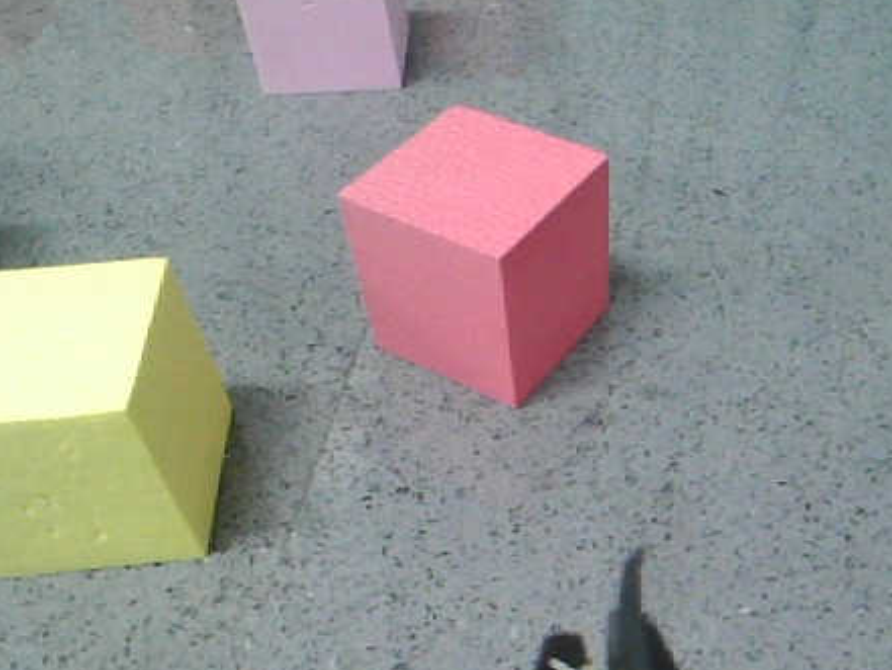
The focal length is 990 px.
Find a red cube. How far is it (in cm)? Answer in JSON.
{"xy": [478, 229], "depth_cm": 28.7}
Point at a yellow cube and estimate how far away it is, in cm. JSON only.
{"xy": [87, 401], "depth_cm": 24.3}
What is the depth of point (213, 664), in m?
0.263
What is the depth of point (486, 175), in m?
0.305
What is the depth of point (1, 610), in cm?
27.6
